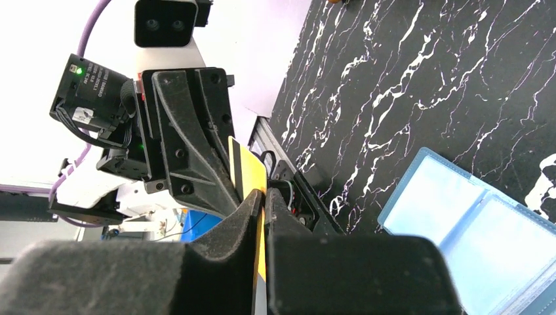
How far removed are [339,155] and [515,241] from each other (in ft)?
0.85

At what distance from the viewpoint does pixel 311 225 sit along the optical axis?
0.49 metres

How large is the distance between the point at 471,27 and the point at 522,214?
0.637 feet

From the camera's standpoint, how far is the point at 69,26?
1.843 feet

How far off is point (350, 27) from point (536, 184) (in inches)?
14.63

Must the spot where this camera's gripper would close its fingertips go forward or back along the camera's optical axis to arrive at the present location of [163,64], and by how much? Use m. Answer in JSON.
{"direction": "forward", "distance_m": 0.064}

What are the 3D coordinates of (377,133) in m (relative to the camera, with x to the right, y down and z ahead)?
(0.135, -0.037, 0.389)

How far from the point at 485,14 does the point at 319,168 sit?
305 mm

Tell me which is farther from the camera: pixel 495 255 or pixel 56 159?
pixel 56 159

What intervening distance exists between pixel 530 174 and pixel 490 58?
11.8cm

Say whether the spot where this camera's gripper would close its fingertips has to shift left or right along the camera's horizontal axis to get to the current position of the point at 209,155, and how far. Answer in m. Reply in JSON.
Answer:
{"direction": "left", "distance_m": 0.039}

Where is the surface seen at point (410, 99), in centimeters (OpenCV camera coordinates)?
(16.2, -7.5, 34.8)

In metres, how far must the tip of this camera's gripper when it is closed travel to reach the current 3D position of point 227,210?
0.05

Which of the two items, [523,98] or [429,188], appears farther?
[429,188]

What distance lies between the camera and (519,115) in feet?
0.79

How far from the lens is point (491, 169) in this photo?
25.3cm

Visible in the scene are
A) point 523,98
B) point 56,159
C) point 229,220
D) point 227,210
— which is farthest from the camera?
point 56,159

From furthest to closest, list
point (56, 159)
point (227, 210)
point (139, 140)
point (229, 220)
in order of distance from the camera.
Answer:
point (56, 159)
point (139, 140)
point (227, 210)
point (229, 220)

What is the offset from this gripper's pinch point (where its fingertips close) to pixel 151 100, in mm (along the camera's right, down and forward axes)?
(-84, -61, 56)

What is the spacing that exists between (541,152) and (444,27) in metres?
0.18

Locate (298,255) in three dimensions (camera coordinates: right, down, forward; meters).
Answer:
(0.002, 0.011, 0.032)

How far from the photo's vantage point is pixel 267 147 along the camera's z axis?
735 millimetres

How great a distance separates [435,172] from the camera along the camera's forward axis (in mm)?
285

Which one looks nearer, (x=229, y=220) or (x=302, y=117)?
(x=229, y=220)

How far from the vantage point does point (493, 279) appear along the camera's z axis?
0.747 ft

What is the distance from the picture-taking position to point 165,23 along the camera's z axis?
0.668 ft

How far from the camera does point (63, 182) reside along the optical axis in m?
0.44
